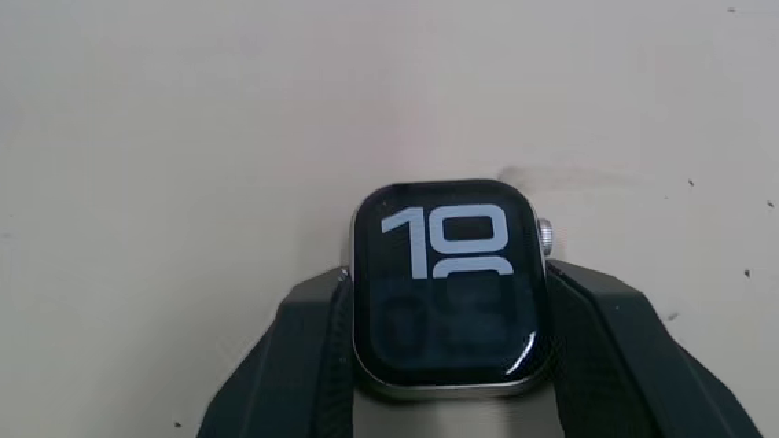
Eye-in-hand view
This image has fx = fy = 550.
(1) Is the breadth of the watch at (449, 284) smaller than 7 cm?
[a] No [b] Yes
Solution: [b] Yes
(2) I'd like the distance from the camera to the watch at (449, 284).
[a] 9.4 cm [b] 2.2 cm [c] 4.5 cm
Solution: [a] 9.4 cm
